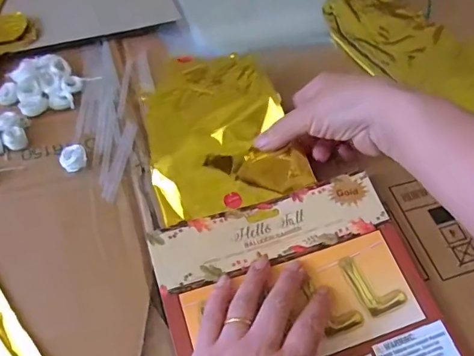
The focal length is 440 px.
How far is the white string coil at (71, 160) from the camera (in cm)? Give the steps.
Opposite edges: (73, 144), (73, 172)
Real size ≈ 2.4 cm
Apparent size = 172 − 144 = 28 px
Distance from the camera = focal length × real size / apparent size = 440 × 2.4 / 28 = 37.7 cm
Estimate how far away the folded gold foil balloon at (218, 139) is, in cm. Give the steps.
Opposite edges: (190, 57), (229, 211)
Real size ≈ 14.4 cm
Apparent size = √((229 − 190)² + (211 − 57)²) = 159 px
Distance from the camera = focal length × real size / apparent size = 440 × 14.4 / 159 = 39.8 cm
